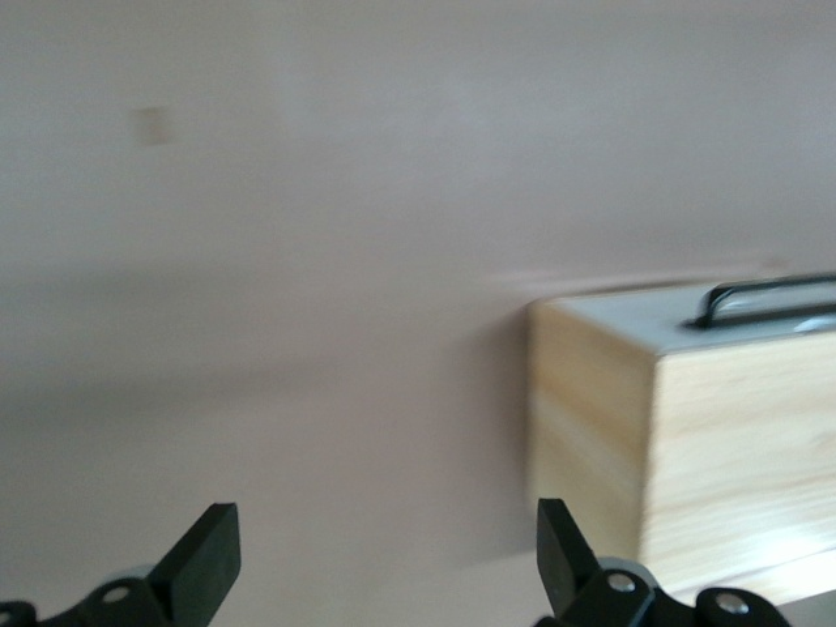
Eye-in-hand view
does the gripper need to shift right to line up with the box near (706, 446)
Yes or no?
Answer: Yes.
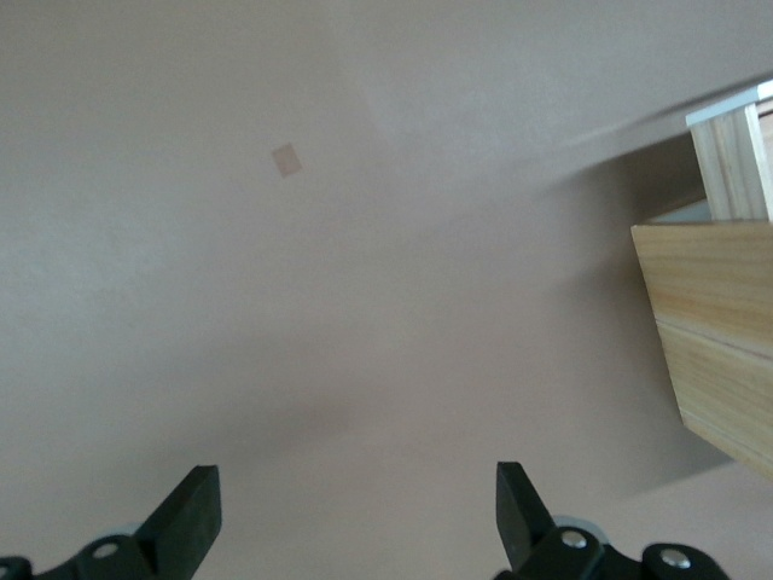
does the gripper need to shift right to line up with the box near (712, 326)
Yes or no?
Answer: Yes.
